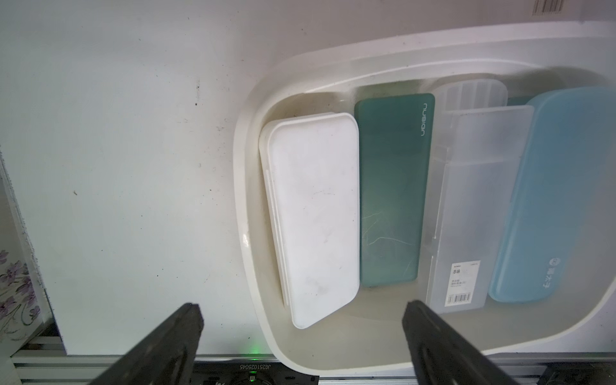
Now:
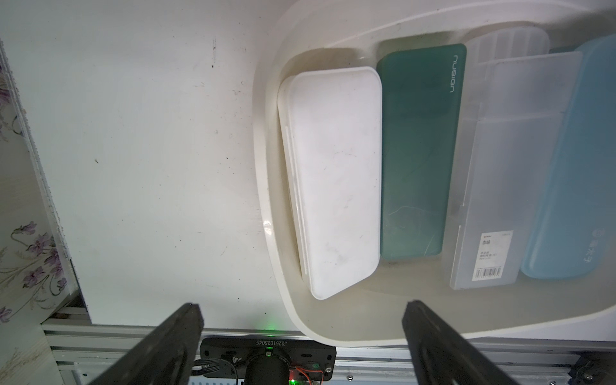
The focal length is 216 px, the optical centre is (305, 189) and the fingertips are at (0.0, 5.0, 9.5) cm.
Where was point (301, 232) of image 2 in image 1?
[283, 267]
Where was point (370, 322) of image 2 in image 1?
[351, 348]
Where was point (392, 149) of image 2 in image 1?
[370, 185]
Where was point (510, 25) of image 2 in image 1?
[473, 77]
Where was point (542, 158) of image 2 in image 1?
[503, 196]
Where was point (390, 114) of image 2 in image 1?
[366, 153]
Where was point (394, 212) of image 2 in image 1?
[372, 242]
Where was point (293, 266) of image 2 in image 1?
[275, 295]
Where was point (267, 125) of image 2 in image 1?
[248, 167]
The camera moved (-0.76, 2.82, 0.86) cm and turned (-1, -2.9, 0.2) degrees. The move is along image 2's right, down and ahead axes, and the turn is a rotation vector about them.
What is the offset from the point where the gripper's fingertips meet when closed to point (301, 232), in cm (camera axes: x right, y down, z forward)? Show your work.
Same point in image 1: (283, 267)
Lens distortion: small, but non-square pixels can throw off triangulation
Estimated depth ≈ 20.3 cm
Right of the camera ≈ -0.4 cm
Down from the camera ≈ 3.7 cm
Offset = (right, down, depth) - fingertips = (-0.4, 3.7, 20.3) - (0.0, 5.0, 9.5) = (-0.4, -1.3, 10.8) cm
If I closed now, would that point be between the fingertips? no
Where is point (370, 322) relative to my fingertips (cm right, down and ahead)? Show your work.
Same point in image 1: (351, 348)
Lens distortion: small, but non-square pixels can throw off triangulation
Estimated depth ≈ 22.7 cm
Right of the camera ≈ 6.8 cm
Down from the camera ≈ 13.1 cm
Offset = (right, down, depth) - fingertips = (6.8, 13.1, 22.7) - (0.0, 5.0, 9.5) = (6.8, 8.1, 13.2) cm
If I closed now, would that point be between the fingertips? no
